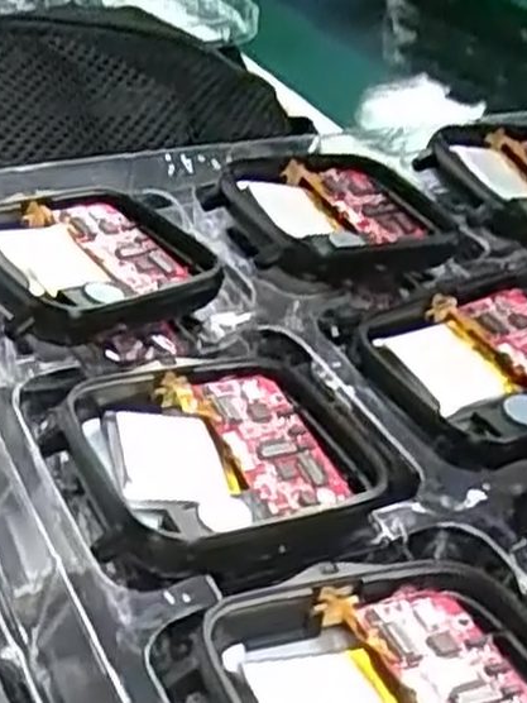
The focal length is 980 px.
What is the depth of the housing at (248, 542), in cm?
14.9
